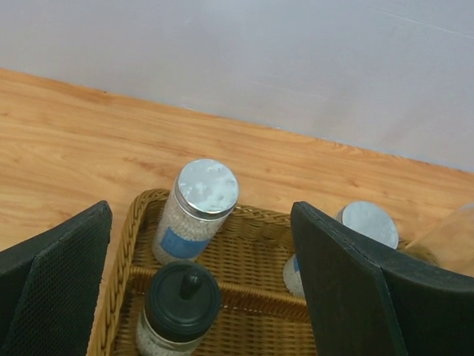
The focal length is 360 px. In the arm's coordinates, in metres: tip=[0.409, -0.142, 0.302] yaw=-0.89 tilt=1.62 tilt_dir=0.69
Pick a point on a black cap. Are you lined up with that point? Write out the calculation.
Black cap: pixel (182, 297)
Spot straight below the gripper: below the picture
Offset right in the picture ≈ 0.019 m
Offset up in the picture ≈ 0.025 m
Picture right, in the arm's axes = (cos(yaw), sin(yaw)) = (cos(-0.89), sin(-0.89)) = (0.629, -0.777)
Picture up, in the arm's axes = (-sin(yaw), cos(yaw)) = (0.777, 0.629)
Move = offset right × picture right + offset up × picture up = 0.019 × (0.629, -0.777) + 0.025 × (0.777, 0.629) = (0.031, 0.001) m
Target = tip + move = (0.409, -0.142) + (0.031, 0.001) = (0.440, -0.141) m
Length of the move = √(0.031² + 0.001²) = 0.031 m
Lined up (within 0.02 m)? 0.031 ≥ 0.02, so no
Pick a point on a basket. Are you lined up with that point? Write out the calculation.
Basket: pixel (262, 326)
Spot straight below the gripper: below the picture
Offset right in the picture ≈ 0.131 m
Offset up in the picture ≈ 0.048 m
Picture right, in the arm's axes = (cos(yaw), sin(yaw)) = (cos(-0.89), sin(-0.89)) = (0.629, -0.777)
Picture up, in the arm's axes = (-sin(yaw), cos(yaw)) = (0.777, 0.629)
Move = offset right × picture right + offset up × picture up = 0.131 × (0.629, -0.777) + 0.048 × (0.777, 0.629) = (0.120, -0.072) m
Target = tip + move = (0.409, -0.142) + (0.120, -0.072) = (0.529, -0.214) m
Length of the move = √(0.120² + (-0.072)²) = 0.140 m
Lined up (within 0.02 m)? 0.140 ≥ 0.02, so no
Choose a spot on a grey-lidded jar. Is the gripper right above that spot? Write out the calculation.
Grey-lidded jar: pixel (202, 201)
Spot straight below the gripper: below the picture
Offset right in the picture ≈ 0.024 m
Offset up in the picture ≈ 0.094 m
Picture right, in the arm's axes = (cos(yaw), sin(yaw)) = (cos(-0.89), sin(-0.89)) = (0.629, -0.777)
Picture up, in the arm's axes = (-sin(yaw), cos(yaw)) = (0.777, 0.629)
Move = offset right × picture right + offset up × picture up = 0.024 × (0.629, -0.777) + 0.094 × (0.777, 0.629) = (0.088, 0.040) m
Target = tip + move = (0.409, -0.142) + (0.088, 0.040) = (0.497, -0.102) m
Length of the move = √(0.088² + 0.040²) = 0.097 m
Lined up (within 0.02 m)? 0.097 ≥ 0.02, so no
